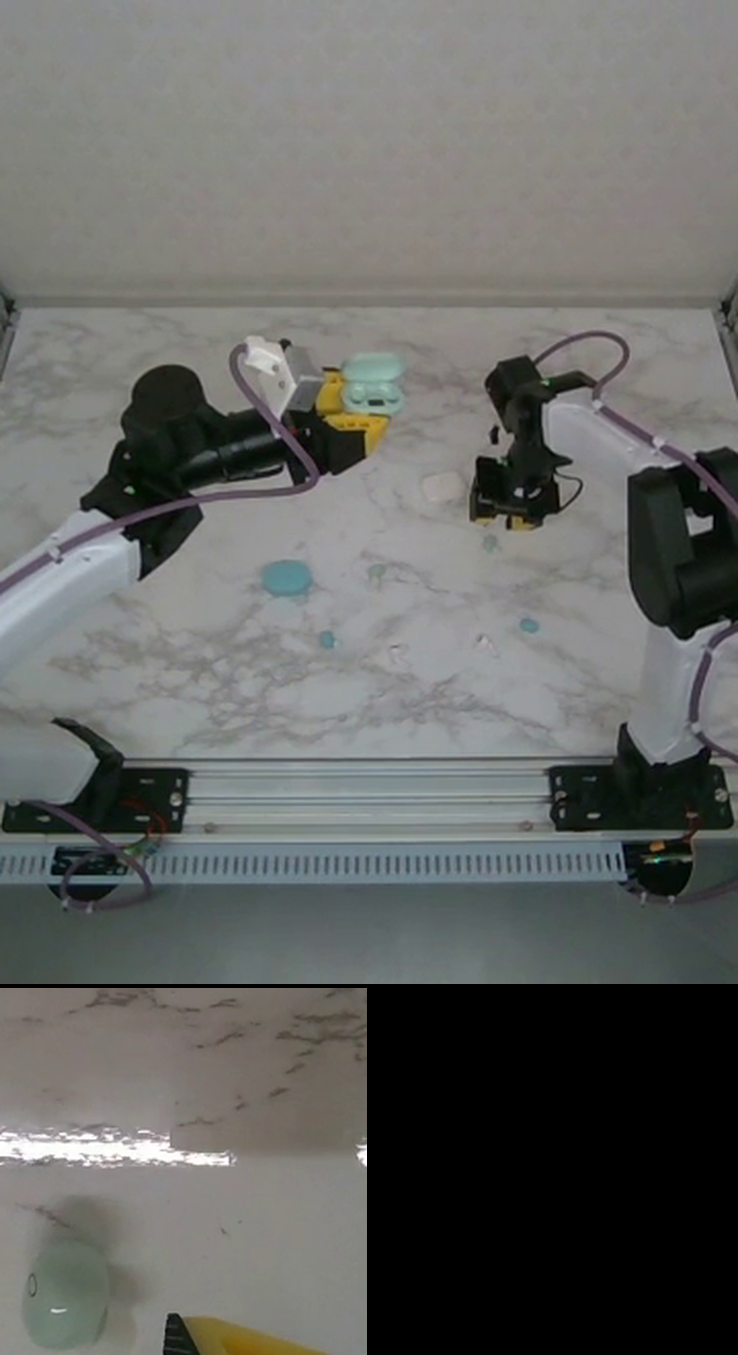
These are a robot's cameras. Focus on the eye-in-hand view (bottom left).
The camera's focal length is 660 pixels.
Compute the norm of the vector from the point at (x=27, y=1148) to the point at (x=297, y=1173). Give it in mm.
That's roughly 46 millimeters.

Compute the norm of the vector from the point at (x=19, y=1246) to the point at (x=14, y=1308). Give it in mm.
That's roughly 17 millimeters.

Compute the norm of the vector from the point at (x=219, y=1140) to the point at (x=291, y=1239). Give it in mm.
That's roughly 24 millimeters.

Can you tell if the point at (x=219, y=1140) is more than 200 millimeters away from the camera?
No.

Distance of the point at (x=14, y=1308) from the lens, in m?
Roughly 0.135 meters from the viewpoint.

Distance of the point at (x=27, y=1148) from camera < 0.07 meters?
No.

